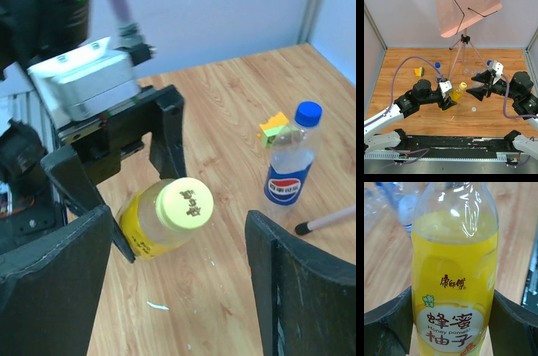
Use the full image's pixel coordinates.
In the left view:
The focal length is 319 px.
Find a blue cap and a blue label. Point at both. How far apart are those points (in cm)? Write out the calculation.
Blue cap: at (308, 113), depth: about 37.9 cm
Blue label: at (285, 184), depth: about 45.5 cm
Difference in the image plane: about 8.8 cm
Depth difference = 45.5 - 37.9 = 7.6 cm
Total distance = sqrt(difference in the image plane^2 + depth difference^2) = sqrt(8.8^2 + 7.6^2) = 11.6 cm
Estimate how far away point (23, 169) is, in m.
0.511
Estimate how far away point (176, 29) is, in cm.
77.5
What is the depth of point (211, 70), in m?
0.825
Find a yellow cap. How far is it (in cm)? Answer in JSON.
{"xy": [184, 202], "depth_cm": 17.7}
